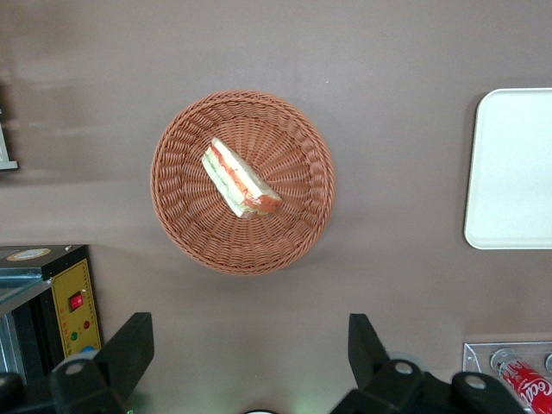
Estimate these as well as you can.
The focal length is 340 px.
> Give me the depth of the tray at (513, 168). Measure in inches. Use a full sentence.
Relative to the camera, the tray at (513, 168) sits at a depth of 21.8 inches.
> How far is the tray at (513, 168) away from the sandwich at (240, 178), in inches? Use a full sentence.
The sandwich at (240, 178) lies at a distance from the tray at (513, 168) of about 17.9 inches.
> Which object has the greater depth, the sandwich at (240, 178) or pixel (439, 191)? Use a full sentence.
Of the sandwich at (240, 178) and pixel (439, 191), the camera is farther from pixel (439, 191).
